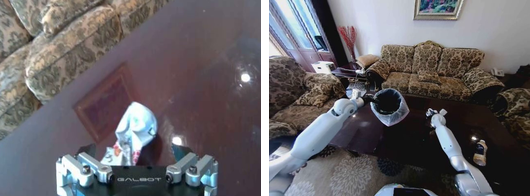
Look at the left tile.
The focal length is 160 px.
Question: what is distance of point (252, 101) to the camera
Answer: Around 10.7 inches.

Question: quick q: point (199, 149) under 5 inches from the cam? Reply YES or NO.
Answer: NO

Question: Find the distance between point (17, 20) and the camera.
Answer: 45.6 inches, roughly.

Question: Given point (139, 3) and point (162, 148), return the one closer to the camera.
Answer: Should be point (162, 148).

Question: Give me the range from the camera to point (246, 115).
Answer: The camera is 10.4 inches from point (246, 115).

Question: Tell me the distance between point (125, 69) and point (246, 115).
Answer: 11.7 inches or so.

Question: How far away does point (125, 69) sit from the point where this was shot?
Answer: Roughly 18.2 inches.

